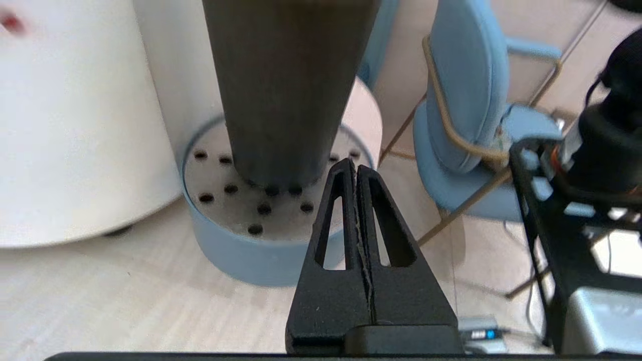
Compute the depth of the tray located at [241, 256] in camera coordinates.
about 7.2 inches
Compute the depth of the cup located at [286, 85] in camera coordinates.
about 5.3 inches
Compute the depth of the spot at [134, 115] in camera coordinates.
about 6.3 inches
Compute the depth of the spot at [204, 116] in camera coordinates.
about 8.6 inches
Compute the depth of the spot at [16, 87] in camera coordinates.
about 5.0 inches
